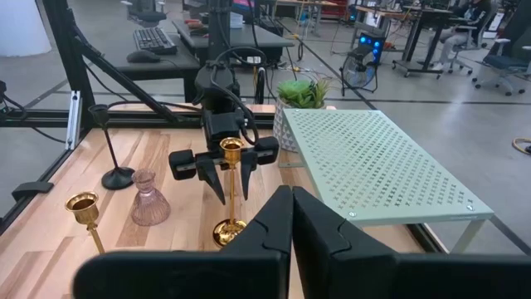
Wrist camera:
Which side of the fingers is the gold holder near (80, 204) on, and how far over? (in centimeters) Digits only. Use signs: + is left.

22.8

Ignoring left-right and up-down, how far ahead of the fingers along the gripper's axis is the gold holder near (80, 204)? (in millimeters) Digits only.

174

